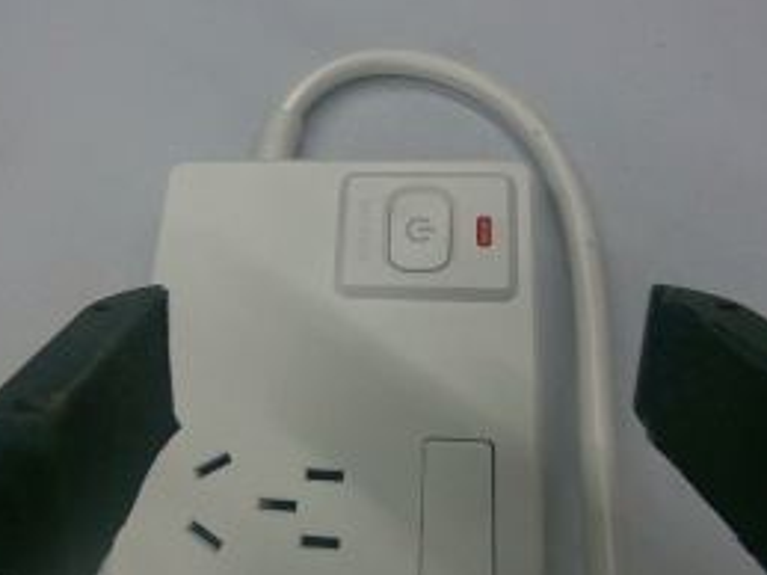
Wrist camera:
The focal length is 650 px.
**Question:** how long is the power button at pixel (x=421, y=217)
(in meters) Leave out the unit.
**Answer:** 0.02

